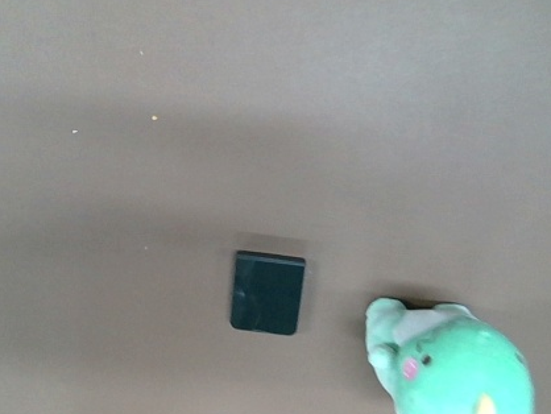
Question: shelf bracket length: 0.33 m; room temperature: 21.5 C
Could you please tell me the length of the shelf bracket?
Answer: The shelf bracket is 0.33 m long.

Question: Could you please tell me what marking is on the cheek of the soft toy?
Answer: There is a pink spot on its cheek.

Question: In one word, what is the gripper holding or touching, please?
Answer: Nothing

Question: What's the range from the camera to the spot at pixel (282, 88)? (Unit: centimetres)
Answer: 48.7

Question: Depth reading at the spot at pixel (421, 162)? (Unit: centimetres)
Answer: 49.4

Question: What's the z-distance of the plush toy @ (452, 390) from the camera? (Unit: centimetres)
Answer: 36.0

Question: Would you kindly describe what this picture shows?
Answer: A dark, roughly square object and a green plush toy with a pale yellow part rest on a plain brownish-grey surface with a few tiny specks on it.

